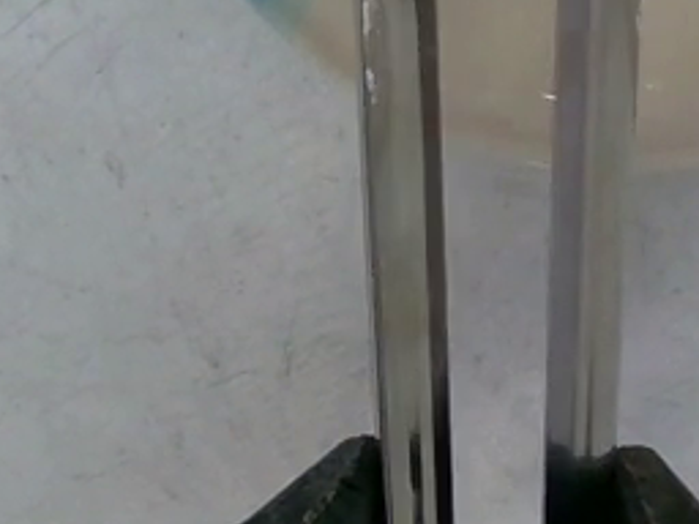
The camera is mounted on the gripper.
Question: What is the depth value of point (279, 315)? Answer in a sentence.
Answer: The z-distance from the camera to point (279, 315) is 27.3 cm.

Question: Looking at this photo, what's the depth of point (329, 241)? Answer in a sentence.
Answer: The distance between the lens and point (329, 241) is 26.1 cm.

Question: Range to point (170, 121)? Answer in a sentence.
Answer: The camera sees point (170, 121) at a depth of 26.9 cm.

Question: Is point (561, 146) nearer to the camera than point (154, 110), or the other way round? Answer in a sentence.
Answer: For point (154, 110) versus point (561, 146), closer to the camera is point (561, 146).

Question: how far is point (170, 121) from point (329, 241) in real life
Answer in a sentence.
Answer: The 3D distance between point (329, 241) and point (170, 121) comes to 4.7 cm.

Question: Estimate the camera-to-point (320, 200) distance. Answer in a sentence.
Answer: From the lens, point (320, 200) is about 25.8 cm away.

